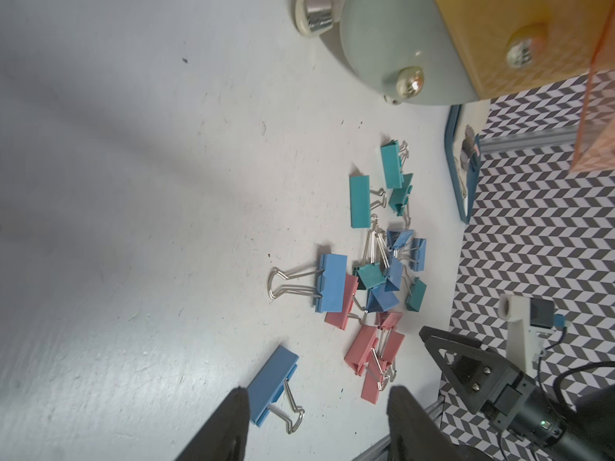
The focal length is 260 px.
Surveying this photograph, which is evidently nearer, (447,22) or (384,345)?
(447,22)

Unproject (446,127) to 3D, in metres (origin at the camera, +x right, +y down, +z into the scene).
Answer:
(0.284, -0.196, 0.546)

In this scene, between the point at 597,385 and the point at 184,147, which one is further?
the point at 597,385

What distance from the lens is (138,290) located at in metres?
0.128

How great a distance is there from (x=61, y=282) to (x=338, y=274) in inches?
7.49

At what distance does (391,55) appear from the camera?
0.206 meters

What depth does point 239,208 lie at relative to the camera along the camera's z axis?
0.565 ft

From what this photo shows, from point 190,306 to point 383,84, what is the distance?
0.787 ft

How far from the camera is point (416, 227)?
0.446 meters

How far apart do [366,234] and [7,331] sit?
0.286m

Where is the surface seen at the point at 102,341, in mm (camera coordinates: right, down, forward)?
(-97, 49, 117)

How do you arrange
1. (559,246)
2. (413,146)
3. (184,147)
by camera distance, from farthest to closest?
1. (559,246)
2. (413,146)
3. (184,147)

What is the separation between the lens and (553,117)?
2.232ft

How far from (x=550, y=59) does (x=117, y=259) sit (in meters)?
0.316

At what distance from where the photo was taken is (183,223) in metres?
0.144

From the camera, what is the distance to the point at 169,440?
0.469 ft

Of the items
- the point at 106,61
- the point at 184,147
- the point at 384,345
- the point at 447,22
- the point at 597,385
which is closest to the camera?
the point at 106,61

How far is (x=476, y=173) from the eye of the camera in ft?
2.508

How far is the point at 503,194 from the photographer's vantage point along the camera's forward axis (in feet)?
2.587

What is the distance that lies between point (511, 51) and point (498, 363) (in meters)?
0.270

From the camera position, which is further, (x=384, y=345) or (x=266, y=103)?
(x=384, y=345)

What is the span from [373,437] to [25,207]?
0.451m

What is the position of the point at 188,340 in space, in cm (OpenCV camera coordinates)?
(-7.1, 6.2, 14.9)
